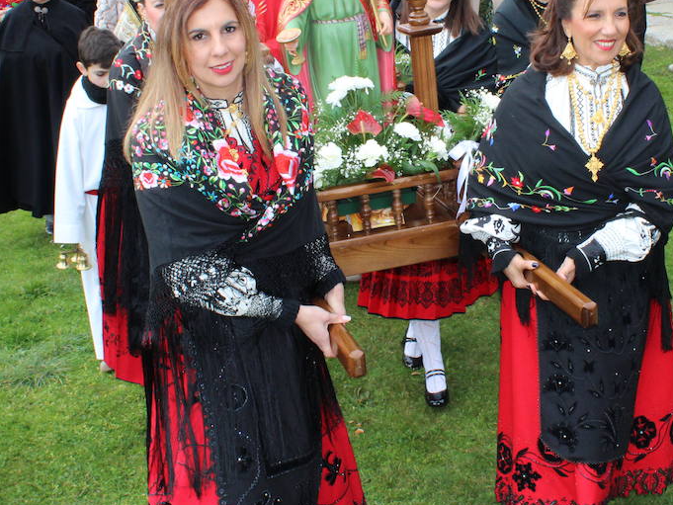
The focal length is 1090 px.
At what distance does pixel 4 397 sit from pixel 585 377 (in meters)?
3.06

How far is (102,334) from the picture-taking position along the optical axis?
5162 millimetres

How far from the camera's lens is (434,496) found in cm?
420

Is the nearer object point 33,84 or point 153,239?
point 153,239

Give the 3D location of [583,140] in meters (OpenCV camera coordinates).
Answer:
(0.75, -0.34, 3.27)

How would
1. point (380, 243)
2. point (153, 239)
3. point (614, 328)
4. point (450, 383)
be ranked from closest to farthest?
point (153, 239) → point (614, 328) → point (380, 243) → point (450, 383)

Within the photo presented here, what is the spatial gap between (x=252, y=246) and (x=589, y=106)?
1.15 m

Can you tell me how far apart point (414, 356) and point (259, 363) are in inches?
91.0

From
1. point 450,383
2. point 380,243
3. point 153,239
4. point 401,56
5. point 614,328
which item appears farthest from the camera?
point 401,56

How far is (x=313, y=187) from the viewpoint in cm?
310

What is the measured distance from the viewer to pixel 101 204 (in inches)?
158

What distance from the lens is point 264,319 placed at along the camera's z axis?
9.36 feet

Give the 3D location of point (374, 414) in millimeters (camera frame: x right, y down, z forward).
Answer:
(168, 706, 4814)

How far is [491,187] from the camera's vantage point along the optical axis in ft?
11.4

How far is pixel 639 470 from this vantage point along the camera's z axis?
3.66 metres

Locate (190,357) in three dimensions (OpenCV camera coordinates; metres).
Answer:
(-0.39, 0.28, 2.96)

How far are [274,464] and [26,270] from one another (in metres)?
4.49

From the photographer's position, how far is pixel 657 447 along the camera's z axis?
3.65 m

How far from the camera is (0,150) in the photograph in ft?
21.5

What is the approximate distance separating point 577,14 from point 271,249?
1185mm

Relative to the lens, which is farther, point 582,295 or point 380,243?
point 380,243

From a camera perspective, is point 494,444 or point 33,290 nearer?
point 494,444

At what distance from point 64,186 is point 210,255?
2.34 m
